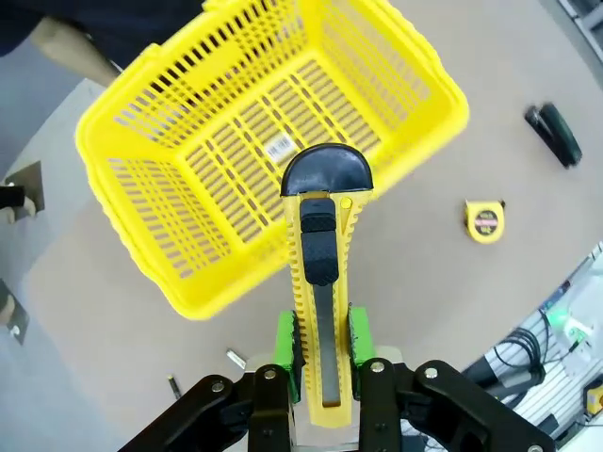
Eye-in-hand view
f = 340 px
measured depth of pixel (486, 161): 46cm
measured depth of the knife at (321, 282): 13cm
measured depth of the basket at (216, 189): 49cm
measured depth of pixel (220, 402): 9cm
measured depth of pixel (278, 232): 47cm
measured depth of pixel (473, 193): 46cm
